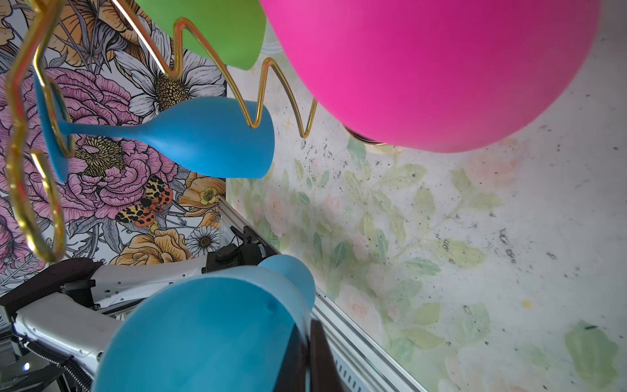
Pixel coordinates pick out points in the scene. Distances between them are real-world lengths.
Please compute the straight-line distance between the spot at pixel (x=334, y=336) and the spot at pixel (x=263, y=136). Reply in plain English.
Roughly 14.5 inches.
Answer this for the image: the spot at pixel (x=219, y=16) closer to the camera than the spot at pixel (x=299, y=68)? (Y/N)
N
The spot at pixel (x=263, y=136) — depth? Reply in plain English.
Depth: 9.0 inches.
